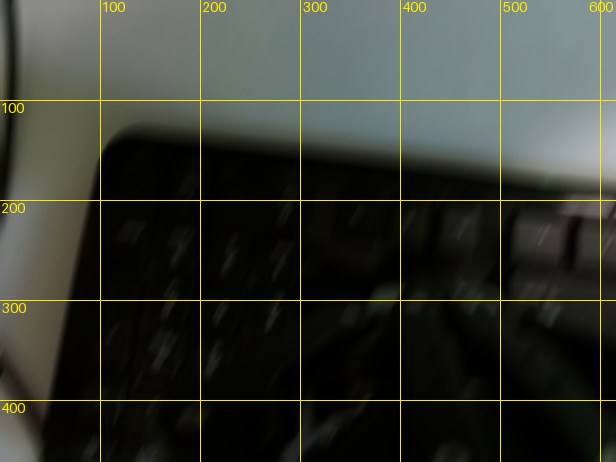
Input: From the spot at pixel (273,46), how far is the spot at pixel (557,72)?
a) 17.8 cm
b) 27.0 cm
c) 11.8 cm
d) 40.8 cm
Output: c
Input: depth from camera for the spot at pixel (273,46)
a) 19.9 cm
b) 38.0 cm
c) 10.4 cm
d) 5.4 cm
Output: a
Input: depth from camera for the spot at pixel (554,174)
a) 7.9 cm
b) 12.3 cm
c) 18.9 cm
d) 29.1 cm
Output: c
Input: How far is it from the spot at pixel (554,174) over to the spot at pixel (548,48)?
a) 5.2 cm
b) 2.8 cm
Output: a
